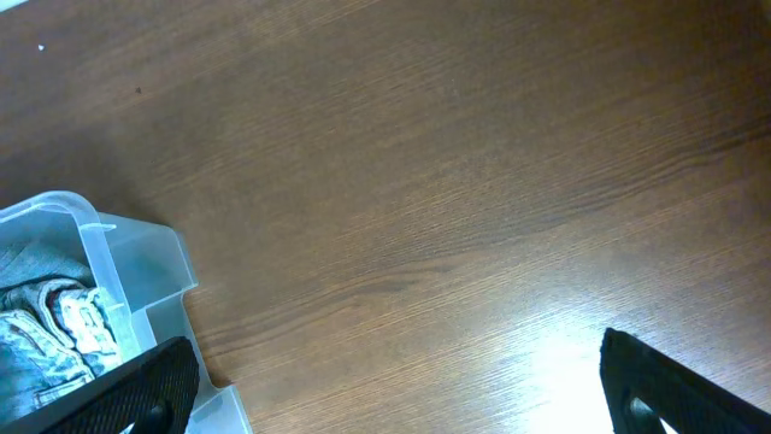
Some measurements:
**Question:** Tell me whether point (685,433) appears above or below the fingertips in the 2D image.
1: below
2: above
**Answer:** 1

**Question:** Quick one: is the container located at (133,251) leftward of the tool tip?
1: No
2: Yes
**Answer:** 2

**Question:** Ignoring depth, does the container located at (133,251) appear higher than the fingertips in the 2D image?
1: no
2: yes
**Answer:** 2

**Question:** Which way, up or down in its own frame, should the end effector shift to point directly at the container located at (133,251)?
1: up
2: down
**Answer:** 2

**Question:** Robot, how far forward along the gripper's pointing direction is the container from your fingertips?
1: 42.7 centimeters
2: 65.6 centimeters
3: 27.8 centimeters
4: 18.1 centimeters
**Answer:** 4

